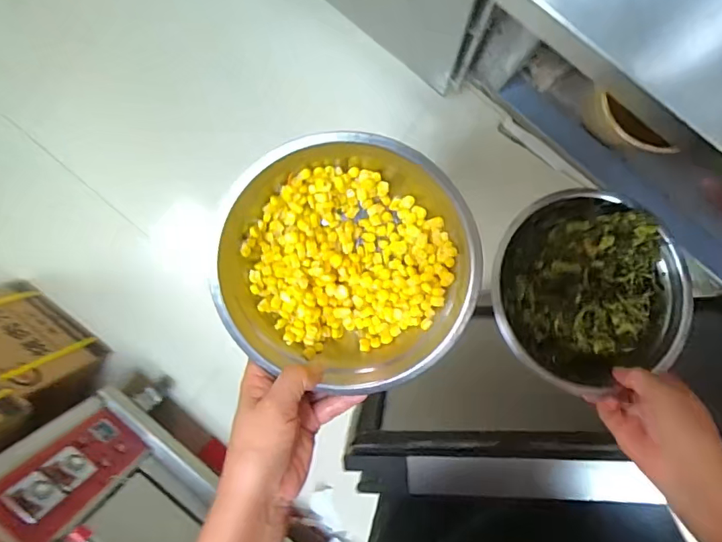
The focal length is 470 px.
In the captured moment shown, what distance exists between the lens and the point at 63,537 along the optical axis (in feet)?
2.879

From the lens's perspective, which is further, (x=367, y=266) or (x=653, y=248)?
(x=653, y=248)

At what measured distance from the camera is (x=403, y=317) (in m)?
0.366

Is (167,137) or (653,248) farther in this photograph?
(167,137)

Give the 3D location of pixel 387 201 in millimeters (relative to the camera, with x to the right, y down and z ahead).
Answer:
(20, -54, 358)

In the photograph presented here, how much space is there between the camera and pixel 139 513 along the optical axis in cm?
106.7

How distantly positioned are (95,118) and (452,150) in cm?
94.5

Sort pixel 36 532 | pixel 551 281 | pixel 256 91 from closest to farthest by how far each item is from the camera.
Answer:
pixel 551 281 < pixel 36 532 < pixel 256 91

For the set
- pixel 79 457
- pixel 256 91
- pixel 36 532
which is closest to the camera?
pixel 36 532

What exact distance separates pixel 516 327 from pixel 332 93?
136.9cm

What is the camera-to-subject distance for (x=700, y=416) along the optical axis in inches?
14.70

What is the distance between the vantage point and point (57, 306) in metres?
1.327

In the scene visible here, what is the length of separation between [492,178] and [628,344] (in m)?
0.742

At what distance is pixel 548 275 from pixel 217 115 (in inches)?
51.00

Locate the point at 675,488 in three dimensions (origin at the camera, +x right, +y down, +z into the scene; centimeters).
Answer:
(23.3, 16.1, 35.8)

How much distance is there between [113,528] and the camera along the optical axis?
3.306ft

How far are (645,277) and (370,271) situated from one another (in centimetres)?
28.1

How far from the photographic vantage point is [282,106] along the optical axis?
1.607 metres

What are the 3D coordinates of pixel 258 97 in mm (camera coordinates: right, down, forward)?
(-345, -585, 1546)

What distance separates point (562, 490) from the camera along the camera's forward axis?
53.2cm

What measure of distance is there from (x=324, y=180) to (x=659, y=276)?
0.344 meters

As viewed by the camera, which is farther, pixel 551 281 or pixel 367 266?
pixel 551 281

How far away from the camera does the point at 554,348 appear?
452 mm
